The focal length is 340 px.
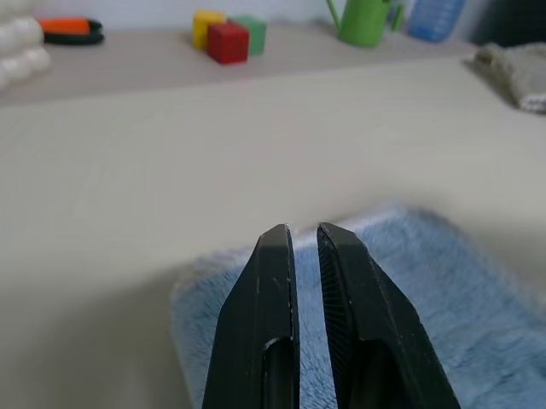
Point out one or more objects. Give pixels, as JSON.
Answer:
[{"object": "towel", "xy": [443, 298]}]

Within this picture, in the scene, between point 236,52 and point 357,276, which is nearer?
point 357,276

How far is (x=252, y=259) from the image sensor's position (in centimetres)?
7.6

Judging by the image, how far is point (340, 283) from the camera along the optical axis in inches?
2.72

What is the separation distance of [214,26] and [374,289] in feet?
1.407

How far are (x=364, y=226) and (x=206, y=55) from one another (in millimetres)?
343

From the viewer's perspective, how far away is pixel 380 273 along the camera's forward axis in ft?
0.234

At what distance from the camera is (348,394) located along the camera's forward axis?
0.065 meters

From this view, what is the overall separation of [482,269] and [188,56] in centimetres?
40.1

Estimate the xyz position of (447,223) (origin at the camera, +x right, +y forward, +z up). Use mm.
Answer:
(113, 216, -11)

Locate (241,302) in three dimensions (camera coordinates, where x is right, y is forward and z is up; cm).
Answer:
(-0.6, 6.7, -1.9)

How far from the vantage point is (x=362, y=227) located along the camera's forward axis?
211mm

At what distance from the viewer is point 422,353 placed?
58 mm

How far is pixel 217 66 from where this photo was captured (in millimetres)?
419

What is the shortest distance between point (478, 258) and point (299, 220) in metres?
0.114

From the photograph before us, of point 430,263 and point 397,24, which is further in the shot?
point 397,24

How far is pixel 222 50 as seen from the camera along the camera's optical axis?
0.414 meters

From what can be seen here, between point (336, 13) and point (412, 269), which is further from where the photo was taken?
point (336, 13)
